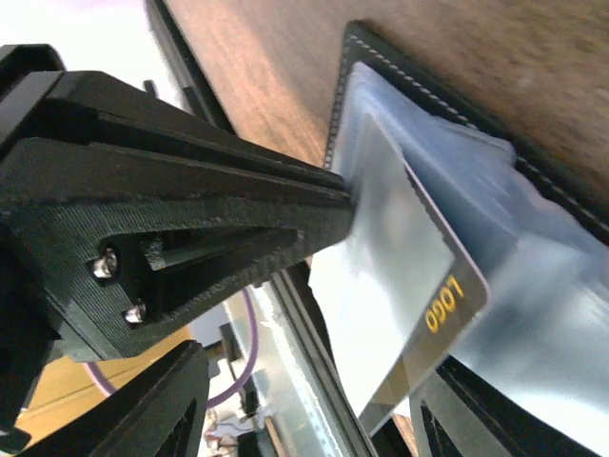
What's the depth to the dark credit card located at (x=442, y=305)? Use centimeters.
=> around 7 centimeters
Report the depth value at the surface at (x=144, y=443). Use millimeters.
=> around 65 millimeters
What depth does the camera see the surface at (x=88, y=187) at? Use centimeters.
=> around 7 centimeters
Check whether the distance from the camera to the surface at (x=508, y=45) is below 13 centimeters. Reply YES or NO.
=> YES
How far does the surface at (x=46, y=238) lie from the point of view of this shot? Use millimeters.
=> around 72 millimeters
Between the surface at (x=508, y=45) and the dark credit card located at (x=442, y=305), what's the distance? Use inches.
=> around 2 inches
